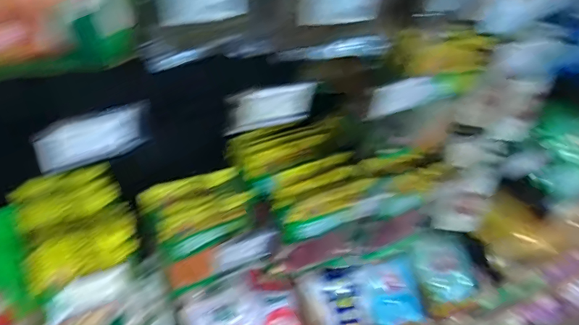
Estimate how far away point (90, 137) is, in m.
0.408
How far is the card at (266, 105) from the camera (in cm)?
47.5
